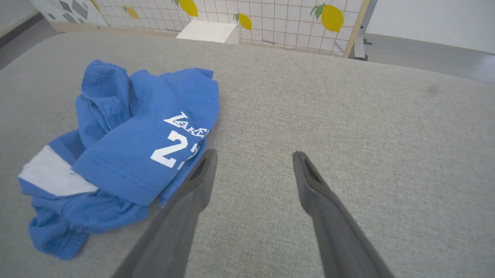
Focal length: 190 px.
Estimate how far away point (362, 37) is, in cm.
79.4
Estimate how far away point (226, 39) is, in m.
0.75
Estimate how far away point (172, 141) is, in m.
0.17
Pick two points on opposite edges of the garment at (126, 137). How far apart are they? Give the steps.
Real size ≈ 21.2 cm
Edge pixels: (53, 255), (168, 72)
Apparent size = √((168 − 53)² + (255 − 72)²) = 216 px
